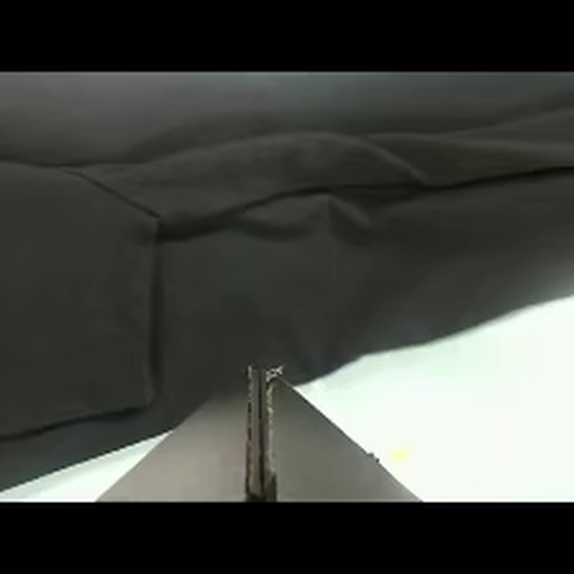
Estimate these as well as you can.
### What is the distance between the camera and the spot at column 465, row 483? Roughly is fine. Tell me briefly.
That's 17 in.

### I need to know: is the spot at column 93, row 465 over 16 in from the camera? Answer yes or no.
no

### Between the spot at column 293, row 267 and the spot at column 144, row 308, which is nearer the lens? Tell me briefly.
That's the spot at column 144, row 308.

